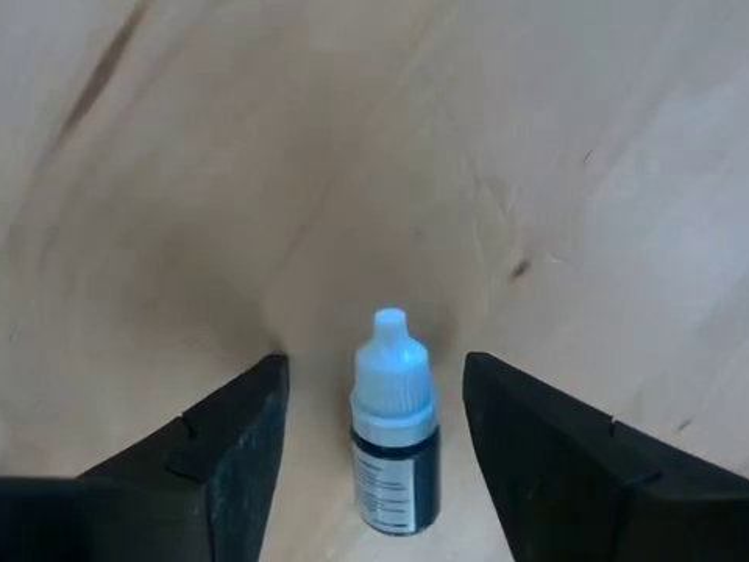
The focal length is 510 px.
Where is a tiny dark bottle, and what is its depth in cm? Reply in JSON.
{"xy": [395, 445], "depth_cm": 9.4}
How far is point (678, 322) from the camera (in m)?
0.116
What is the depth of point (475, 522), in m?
0.128
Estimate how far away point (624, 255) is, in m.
0.107
